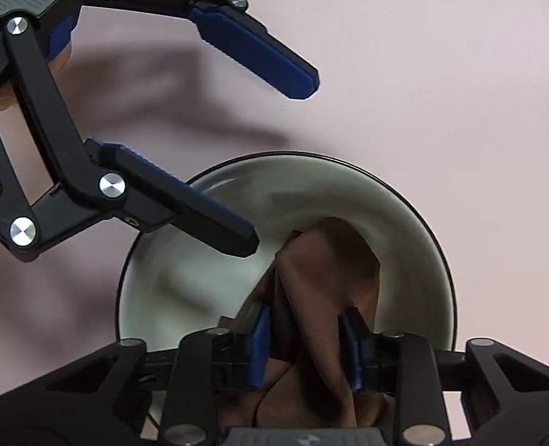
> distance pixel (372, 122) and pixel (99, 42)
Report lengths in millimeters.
163
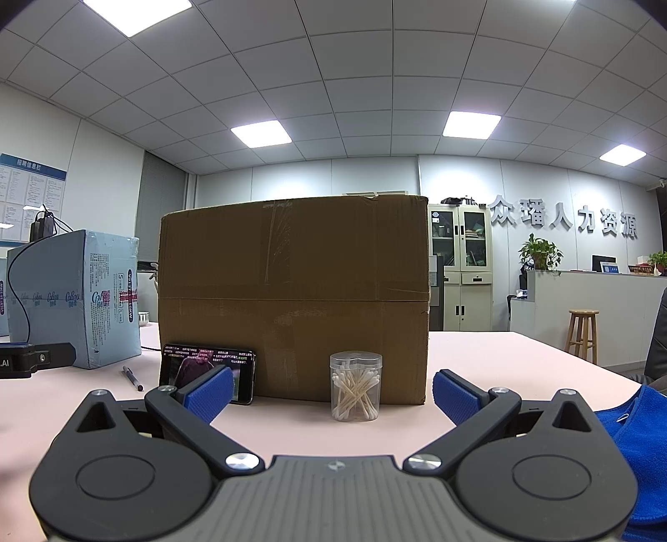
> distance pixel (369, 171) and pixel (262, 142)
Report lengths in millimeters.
1522
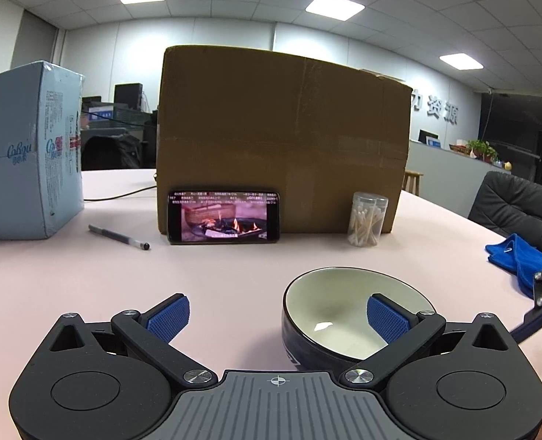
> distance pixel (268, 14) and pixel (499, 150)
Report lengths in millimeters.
4872
